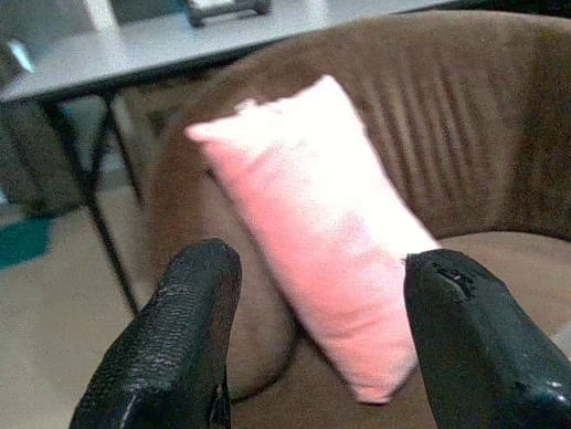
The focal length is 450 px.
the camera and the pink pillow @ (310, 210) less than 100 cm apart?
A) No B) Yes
B)
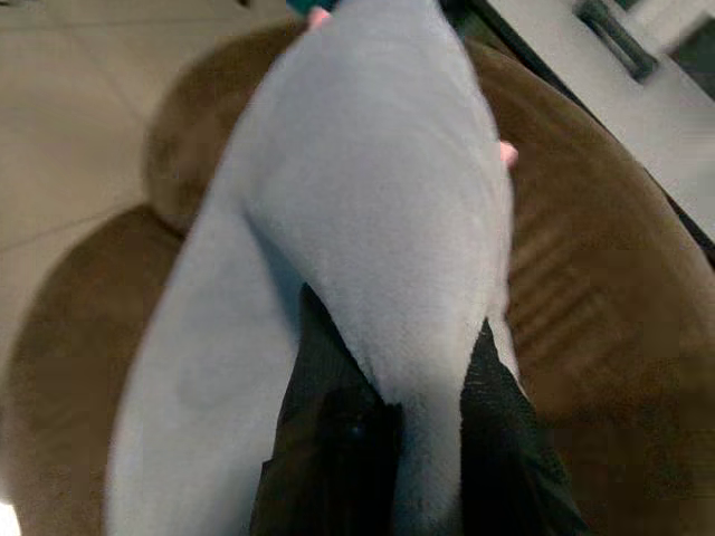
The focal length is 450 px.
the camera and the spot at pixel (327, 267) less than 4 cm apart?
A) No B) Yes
A)
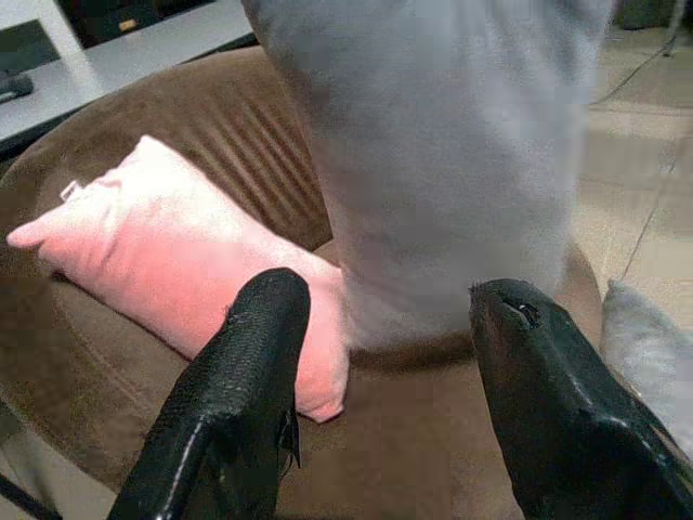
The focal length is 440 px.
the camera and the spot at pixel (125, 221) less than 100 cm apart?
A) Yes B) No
A)
